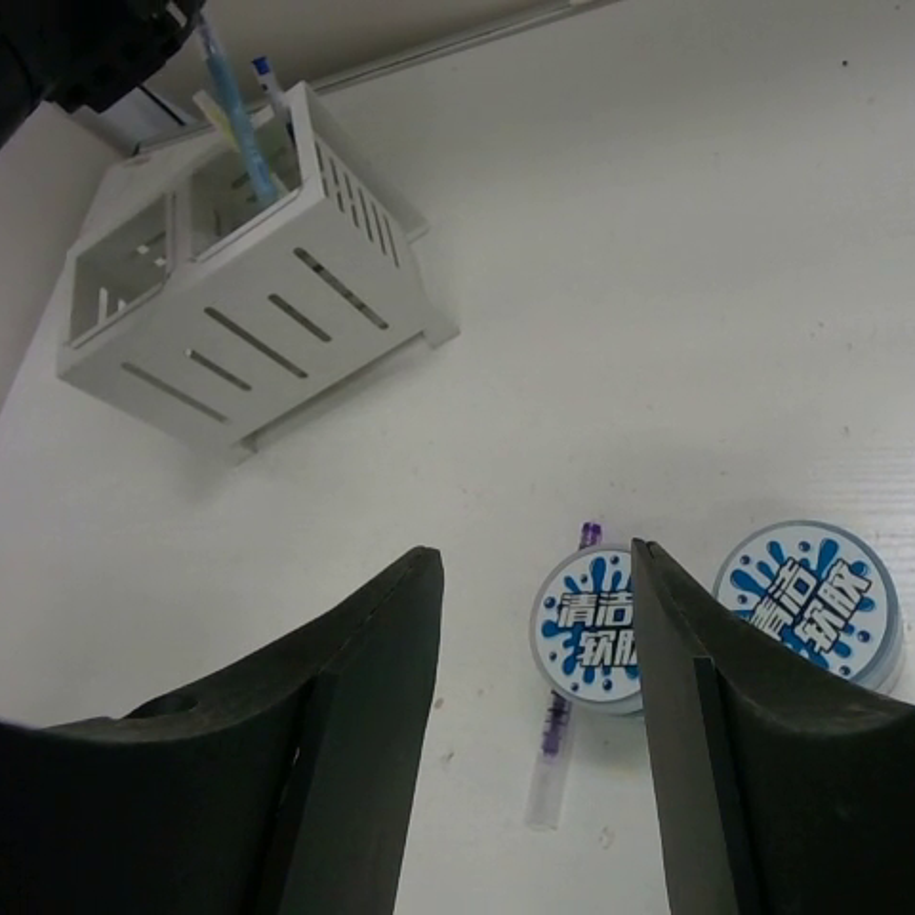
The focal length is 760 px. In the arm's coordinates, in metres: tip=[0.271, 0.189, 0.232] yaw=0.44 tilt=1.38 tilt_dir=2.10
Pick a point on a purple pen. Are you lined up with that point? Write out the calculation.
Purple pen: pixel (548, 782)
Going straight down, the gripper lands at: (762, 716)
Gap right in the picture: about -0.102 m
Gap up in the picture: about -0.022 m
Picture right, in the arm's axes = (cos(yaw), sin(yaw)) = (cos(0.44), sin(0.44)) = (0.905, 0.426)
Picture up, in the arm's axes = (-sin(yaw), cos(yaw)) = (-0.426, 0.905)
Move = gap right * picture right + gap up * picture up = -0.102 * (0.905, 0.426) + (-0.022) * (-0.426, 0.905) = (-0.083, -0.063) m
New position = tip + move = (0.271, 0.189) + (-0.083, -0.063) = (0.188, 0.126) m
Distance to move = sqrt((-0.083)^2 + (-0.063)^2) = 0.104 m
Lined up (within 0.02 m)? 0.104 >= 0.02, so no
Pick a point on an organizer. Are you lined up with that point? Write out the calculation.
Organizer: pixel (218, 309)
Going straight down, the gripper lands at: (762, 716)
Gap right in the picture: about -0.242 m
Gap up in the picture: about 0.212 m
Picture right, in the arm's axes = (cos(yaw), sin(yaw)) = (cos(0.44), sin(0.44)) = (0.905, 0.426)
Picture up, in the arm's axes = (-sin(yaw), cos(yaw)) = (-0.426, 0.905)
Move = gap right * picture right + gap up * picture up = -0.242 * (0.905, 0.426) + 0.212 * (-0.426, 0.905) = (-0.309, 0.089) m
New position = tip + move = (0.271, 0.189) + (-0.309, 0.089) = (-0.038, 0.278) m
Distance to move = sqrt((-0.309)^2 + 0.089^2) = 0.322 m
Lined up (within 0.02 m)? 0.322 >= 0.02, so no
